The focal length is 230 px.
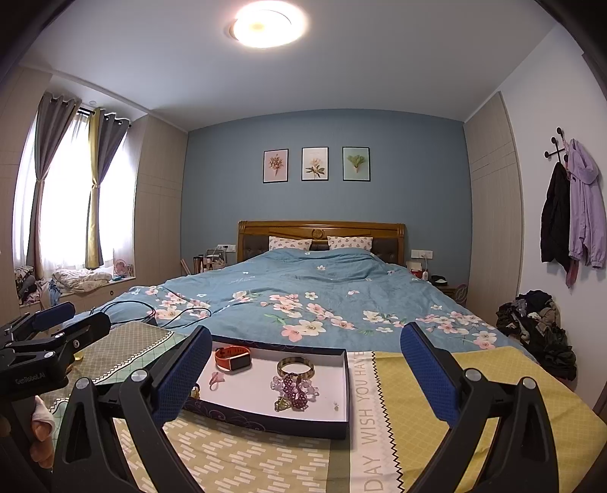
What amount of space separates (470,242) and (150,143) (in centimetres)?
389.1

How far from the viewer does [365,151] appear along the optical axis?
7.524 ft

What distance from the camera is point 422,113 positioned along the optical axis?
6.822 ft

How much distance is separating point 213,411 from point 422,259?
2.51 metres

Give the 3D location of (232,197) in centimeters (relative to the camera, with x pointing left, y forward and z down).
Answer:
(86.5, 263.3, -78.3)

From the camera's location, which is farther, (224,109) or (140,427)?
(224,109)

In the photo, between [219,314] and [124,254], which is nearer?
[219,314]

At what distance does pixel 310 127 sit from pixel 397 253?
1.71 metres

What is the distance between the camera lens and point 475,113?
5.438 ft

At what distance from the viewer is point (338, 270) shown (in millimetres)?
1814

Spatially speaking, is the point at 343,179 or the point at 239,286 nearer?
the point at 239,286

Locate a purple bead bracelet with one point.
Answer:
(294, 388)

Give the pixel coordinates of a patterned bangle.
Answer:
(296, 367)

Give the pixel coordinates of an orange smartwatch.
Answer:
[232,357]

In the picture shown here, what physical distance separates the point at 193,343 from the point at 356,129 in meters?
2.75

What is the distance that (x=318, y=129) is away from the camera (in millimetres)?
2363

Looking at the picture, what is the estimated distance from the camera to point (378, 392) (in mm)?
299

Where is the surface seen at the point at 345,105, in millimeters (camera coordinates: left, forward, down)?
(-460, 2205, -1793)

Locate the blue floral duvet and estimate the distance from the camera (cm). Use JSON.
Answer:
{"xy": [323, 300], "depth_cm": 104.0}

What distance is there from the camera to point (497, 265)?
5.399 ft

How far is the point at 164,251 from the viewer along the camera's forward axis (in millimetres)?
2524

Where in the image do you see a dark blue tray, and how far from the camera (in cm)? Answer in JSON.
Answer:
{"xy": [266, 423], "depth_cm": 21.8}

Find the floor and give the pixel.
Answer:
[585, 387]
